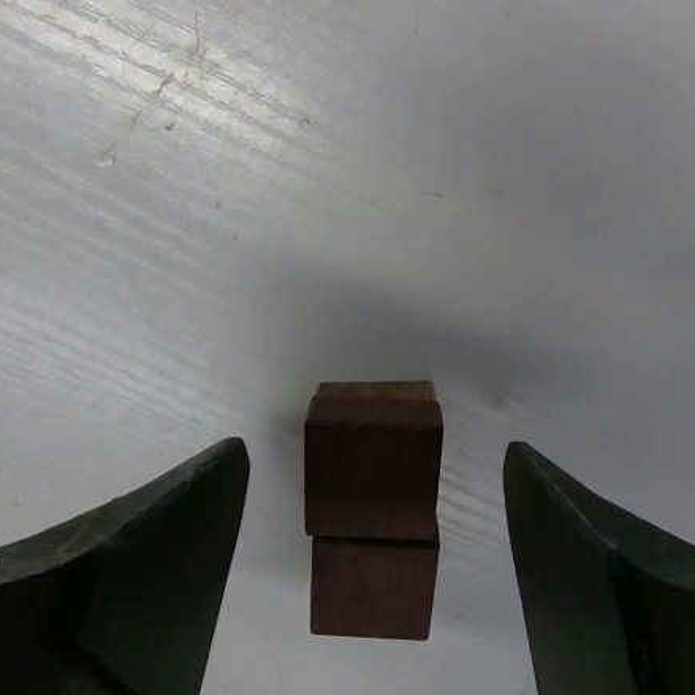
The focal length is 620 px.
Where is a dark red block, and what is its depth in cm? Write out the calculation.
Pixel: (374, 586)
Endpoints: (311, 585), (433, 588)
Size in the image = √((433 - 311)² + (588 - 585)²) = 122 px
Actual size ≈ 2.9 cm
Depth = focal length × actual size / size in the image = 620 × 2.9 / 122 = 14.7 cm
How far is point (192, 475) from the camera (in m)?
0.115
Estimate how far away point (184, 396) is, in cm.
16.0
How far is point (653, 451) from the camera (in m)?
0.169
